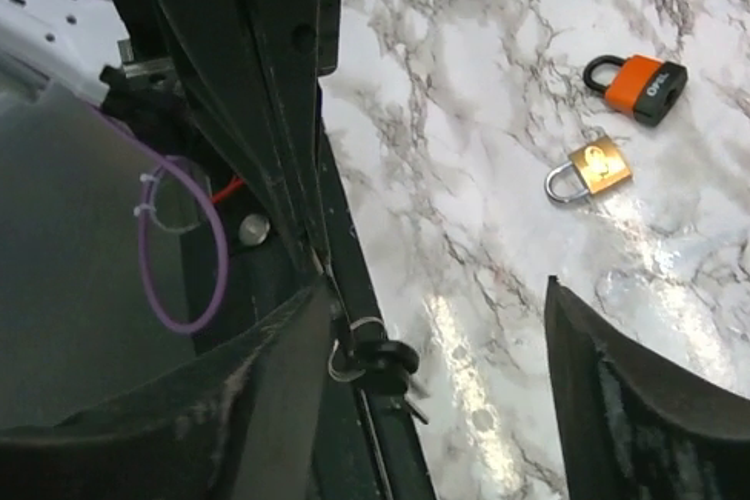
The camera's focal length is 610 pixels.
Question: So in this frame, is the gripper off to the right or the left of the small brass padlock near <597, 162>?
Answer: Left.

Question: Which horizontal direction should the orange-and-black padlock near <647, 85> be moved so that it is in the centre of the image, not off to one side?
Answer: Left.

